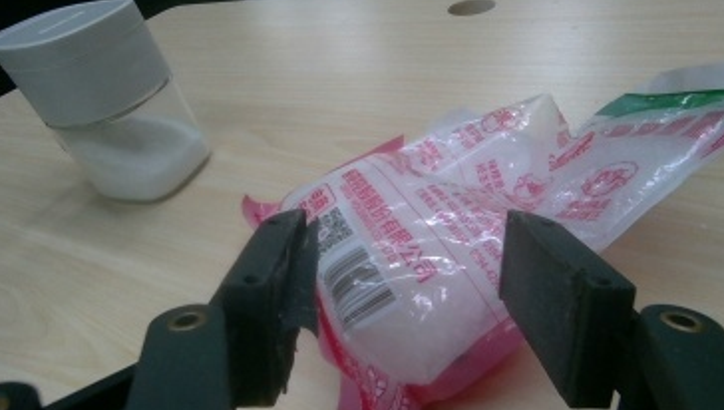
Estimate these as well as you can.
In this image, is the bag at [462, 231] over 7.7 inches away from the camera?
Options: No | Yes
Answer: No
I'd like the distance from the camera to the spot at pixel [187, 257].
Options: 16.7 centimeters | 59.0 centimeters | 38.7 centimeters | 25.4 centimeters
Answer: 25.4 centimeters
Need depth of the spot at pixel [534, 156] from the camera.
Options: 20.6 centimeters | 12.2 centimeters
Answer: 20.6 centimeters
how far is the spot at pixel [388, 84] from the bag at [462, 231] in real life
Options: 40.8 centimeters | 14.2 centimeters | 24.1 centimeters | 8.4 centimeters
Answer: 24.1 centimeters
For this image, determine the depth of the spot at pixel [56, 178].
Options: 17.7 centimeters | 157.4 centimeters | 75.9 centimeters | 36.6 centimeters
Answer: 36.6 centimeters
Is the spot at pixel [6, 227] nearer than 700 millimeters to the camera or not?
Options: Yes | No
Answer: Yes
